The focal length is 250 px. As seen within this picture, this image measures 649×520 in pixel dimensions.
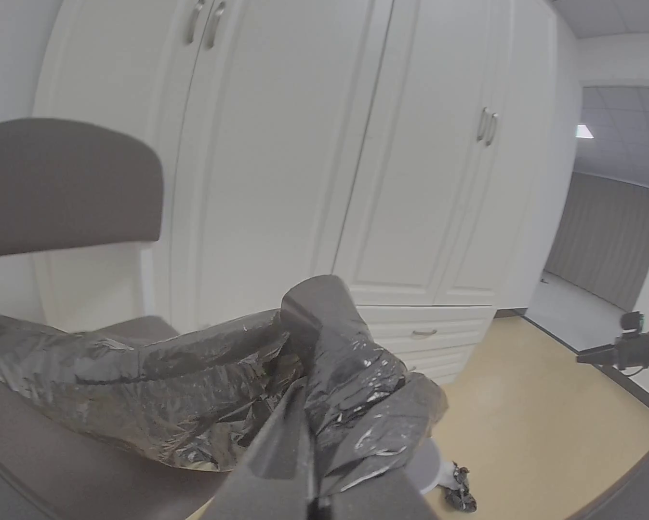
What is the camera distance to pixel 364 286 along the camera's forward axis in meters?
0.705

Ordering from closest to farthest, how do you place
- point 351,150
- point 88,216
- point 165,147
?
point 88,216, point 165,147, point 351,150

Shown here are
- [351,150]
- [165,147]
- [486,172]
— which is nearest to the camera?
[165,147]

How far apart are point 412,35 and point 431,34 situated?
6.8cm

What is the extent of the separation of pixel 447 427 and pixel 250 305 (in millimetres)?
906

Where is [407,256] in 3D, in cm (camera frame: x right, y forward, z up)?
(24.1, 71.1, 1.0)

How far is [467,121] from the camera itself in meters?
0.608

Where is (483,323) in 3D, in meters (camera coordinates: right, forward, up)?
(0.687, 0.956, -0.274)

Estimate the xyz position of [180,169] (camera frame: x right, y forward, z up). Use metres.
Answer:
(-0.300, 0.457, 0.190)

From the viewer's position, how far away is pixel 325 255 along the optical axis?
63.1 cm

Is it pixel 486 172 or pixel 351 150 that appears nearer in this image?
pixel 351 150

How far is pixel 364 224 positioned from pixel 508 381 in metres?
1.346

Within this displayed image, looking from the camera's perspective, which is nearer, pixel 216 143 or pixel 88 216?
pixel 88 216

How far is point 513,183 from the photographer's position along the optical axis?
0.747 metres

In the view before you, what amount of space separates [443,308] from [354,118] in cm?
67.7

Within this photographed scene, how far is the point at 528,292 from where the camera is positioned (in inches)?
81.02

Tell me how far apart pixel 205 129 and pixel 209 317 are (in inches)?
17.64

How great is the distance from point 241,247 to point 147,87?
411mm

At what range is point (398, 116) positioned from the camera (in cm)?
55.0

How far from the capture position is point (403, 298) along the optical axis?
767mm

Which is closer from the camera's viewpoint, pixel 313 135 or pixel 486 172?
pixel 313 135

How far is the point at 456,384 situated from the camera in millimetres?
1097

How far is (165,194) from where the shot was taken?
46.6cm
